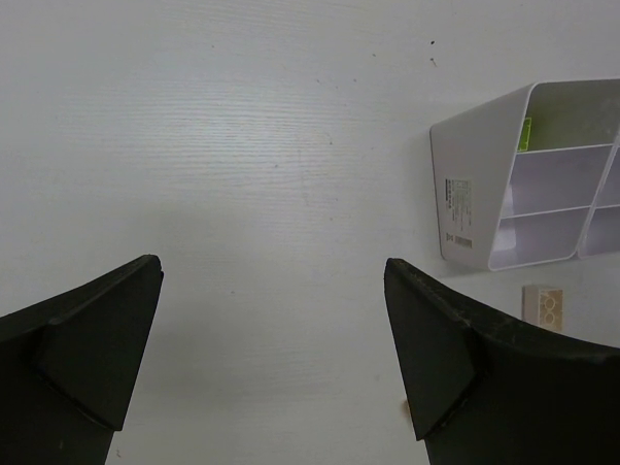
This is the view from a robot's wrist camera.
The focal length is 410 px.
> If the photo were rotated 360 degrees, which side would the tan brick @ (542, 306) end up on, left or right?
right
> If this photo were flipped top to bottom, which half would the tan brick @ (542, 306) appear in, left or right?
right
> If the containers @ (524, 191) gets towed away from the middle of the image, which side goes first, left or right?
right
